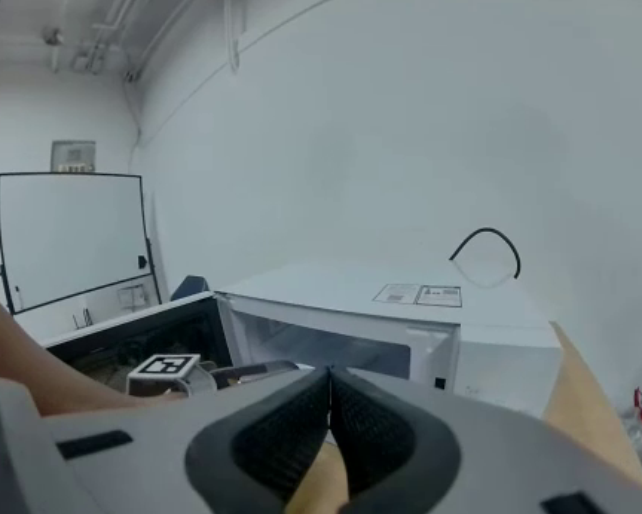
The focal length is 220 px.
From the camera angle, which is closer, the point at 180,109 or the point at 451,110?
the point at 451,110

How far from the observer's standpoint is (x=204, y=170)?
1204 mm

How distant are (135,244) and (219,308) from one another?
183.6 cm

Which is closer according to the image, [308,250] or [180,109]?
[308,250]

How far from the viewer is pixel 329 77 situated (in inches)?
28.18

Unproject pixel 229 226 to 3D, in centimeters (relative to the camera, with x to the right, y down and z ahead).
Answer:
(-49.3, -16.3, 116.1)

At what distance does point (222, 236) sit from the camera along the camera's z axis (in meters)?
1.214

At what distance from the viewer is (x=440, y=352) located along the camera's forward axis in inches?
6.89

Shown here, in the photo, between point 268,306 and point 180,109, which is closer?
point 268,306

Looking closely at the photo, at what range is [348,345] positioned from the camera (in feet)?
1.622

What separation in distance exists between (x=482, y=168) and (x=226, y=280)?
4.336 feet

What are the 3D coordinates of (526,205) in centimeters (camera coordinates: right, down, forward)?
(58.6, -14.6, 48.8)

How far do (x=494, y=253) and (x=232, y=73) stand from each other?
1.455 m

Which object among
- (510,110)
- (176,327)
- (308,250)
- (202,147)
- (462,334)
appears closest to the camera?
(462,334)

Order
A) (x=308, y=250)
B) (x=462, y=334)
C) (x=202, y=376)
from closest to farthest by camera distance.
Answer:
1. (x=462, y=334)
2. (x=202, y=376)
3. (x=308, y=250)

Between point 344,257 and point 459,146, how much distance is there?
21.35 inches

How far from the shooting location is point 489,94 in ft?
1.537

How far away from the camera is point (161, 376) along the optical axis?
19.2 cm

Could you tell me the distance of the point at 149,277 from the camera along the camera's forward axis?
1.892 m

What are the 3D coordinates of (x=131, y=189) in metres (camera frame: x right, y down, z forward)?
(-1.554, -0.542, 1.495)

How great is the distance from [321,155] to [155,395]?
82.8 centimetres

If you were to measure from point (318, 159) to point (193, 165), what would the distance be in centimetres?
93.7

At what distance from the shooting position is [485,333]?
141mm
